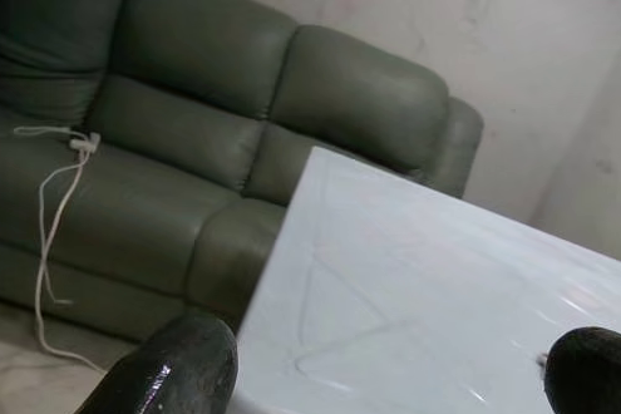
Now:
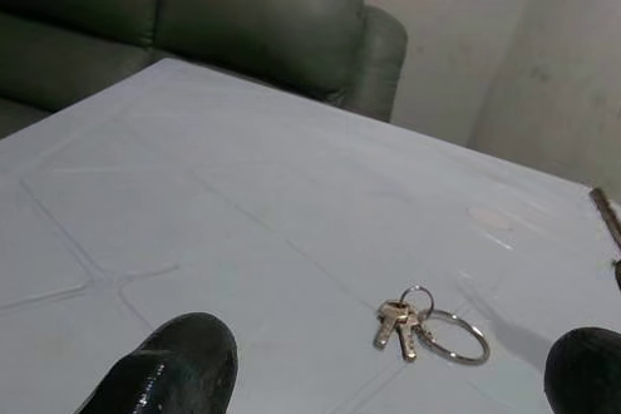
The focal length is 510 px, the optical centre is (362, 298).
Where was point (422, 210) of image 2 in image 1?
[536, 290]
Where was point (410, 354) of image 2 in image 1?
hidden
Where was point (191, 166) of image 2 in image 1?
[383, 247]
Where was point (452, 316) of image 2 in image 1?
hidden
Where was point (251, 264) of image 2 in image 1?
[456, 324]
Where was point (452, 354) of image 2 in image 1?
hidden
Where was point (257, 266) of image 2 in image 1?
[460, 327]
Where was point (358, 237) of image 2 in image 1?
[506, 310]
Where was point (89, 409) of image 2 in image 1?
on the gripper
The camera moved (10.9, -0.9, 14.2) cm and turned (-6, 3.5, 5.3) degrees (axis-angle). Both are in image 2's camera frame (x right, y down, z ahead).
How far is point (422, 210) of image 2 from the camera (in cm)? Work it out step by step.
In image 1: (536, 290)
Lens distortion: small
Without the rotation = (536, 290) rotated by (6, -3.5, -5.3) degrees = (499, 222)
Shift in x = 499 - 422 = 77 px
Pixels from centre = 499 - 362 = 137 px
Depth = (focal length * move right - pixels from centre * move ahead) / shift = (510 * 10.9 - 137 * 14.2) / 77 = (5559 - 1945.4) / 77 = 3613.6 / 77 = 46.9 cm
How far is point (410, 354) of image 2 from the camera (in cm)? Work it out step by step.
In image 1: hidden, so can't triangulate
Estimated depth ~ 23.8 cm
